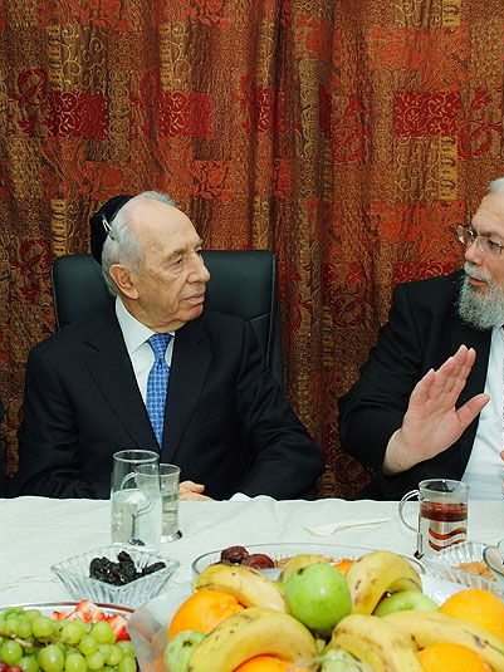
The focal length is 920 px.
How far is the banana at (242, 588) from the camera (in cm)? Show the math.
Edge pixels: (195, 579), (286, 610)
Real span ≈ 9.4 cm
Span in pixels = sqrt((286 - 195)^2 + (610 - 579)^2) = 96 px
Distance = focal length * real span / span in pixels = 920 * 9.4 / 96 = 90.1 cm
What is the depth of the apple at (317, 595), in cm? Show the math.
Edge pixels: (286, 578), (335, 626)
Real span ≈ 6.4 cm
Span in pixels = sqrt((335 - 286)^2 + (626 - 578)^2) = 69 px
Distance = focal length * real span / span in pixels = 920 * 6.4 / 69 = 85.3 cm
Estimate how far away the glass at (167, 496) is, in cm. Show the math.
Edge pixels: (160, 463), (162, 543)
Real span ≈ 11.0 cm
Span in pixels = sqrt((162 - 160)^2 + (543 - 463)^2) = 80 px
Distance = focal length * real span / span in pixels = 920 * 11.0 / 80 = 126.5 cm
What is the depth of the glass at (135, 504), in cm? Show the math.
Edge pixels: (135, 449), (135, 545)
Real span ≈ 12.6 cm
Span in pixels = 545 - 449 = 96 px
Distance = focal length * real span / span in pixels = 920 * 12.6 / 96 = 120.8 cm
